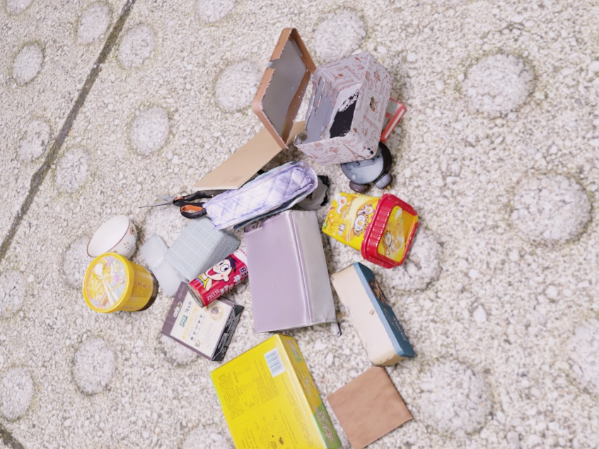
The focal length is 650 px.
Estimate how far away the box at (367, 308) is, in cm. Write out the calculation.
Edge pixels: (347, 266), (396, 363)
Actual span parallel to the image plane ≈ 17.7 cm
Apparent span = √((396 − 347)² + (363 − 266)²) = 109 px
Distance from the camera = focal length × actual span / apparent span = 650 × 17.7 / 109 = 105.6 cm
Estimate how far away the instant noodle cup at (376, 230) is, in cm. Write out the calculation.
Edge pixels: (329, 208), (412, 241)
Actual span parallel to the image plane ≈ 15.1 cm
Apparent span = √((412 − 329)² + (241 − 208)²) = 89 px
Distance from the camera = focal length × actual span / apparent span = 650 × 15.1 / 89 = 110.3 cm
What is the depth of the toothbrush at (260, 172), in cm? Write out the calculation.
Edge pixels: (234, 189), (290, 161)
Actual span parallel to the image plane ≈ 12.2 cm
Apparent span = √((290 − 234)² + (189 − 161)²) = 63 px
Distance from the camera = focal length × actual span / apparent span = 650 × 12.2 / 63 = 125.9 cm
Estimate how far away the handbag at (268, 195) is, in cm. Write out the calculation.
Edge pixels: (211, 221), (315, 172)
Actual span parallel to the image plane ≈ 20.6 cm
Apparent span = √((315 − 211)² + (221 − 172)²) = 115 px
Distance from the camera = focal length × actual span / apparent span = 650 × 20.6 / 115 = 116.4 cm
